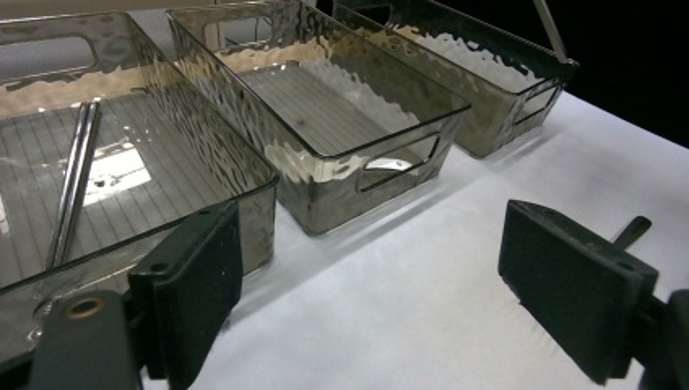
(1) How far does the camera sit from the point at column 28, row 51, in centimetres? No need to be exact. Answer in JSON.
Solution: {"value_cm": 31}
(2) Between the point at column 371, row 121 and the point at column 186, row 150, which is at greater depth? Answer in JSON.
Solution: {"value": "point at column 371, row 121"}
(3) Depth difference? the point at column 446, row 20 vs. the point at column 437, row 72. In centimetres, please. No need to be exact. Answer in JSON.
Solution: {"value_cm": 14}
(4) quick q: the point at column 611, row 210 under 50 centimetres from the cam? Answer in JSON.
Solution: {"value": true}
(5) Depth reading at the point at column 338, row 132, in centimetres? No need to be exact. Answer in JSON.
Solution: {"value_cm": 36}
